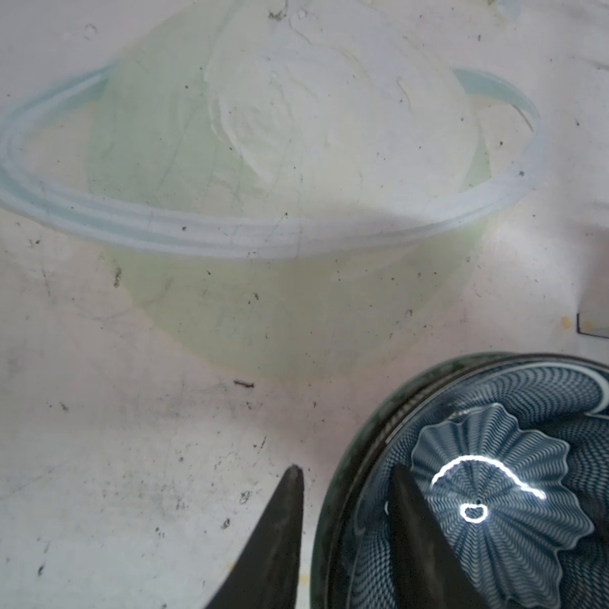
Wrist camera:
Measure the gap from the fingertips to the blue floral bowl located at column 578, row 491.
about 83 millimeters
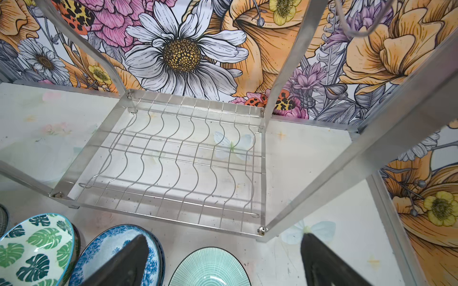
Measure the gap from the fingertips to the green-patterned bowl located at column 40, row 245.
about 352 millimeters
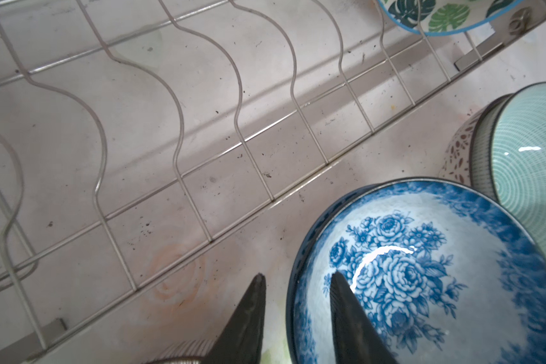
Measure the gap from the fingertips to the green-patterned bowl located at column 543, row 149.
about 206 millimeters
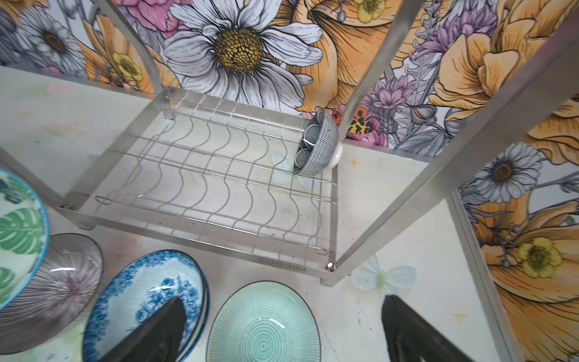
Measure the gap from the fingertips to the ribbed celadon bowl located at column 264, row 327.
about 178 millimeters
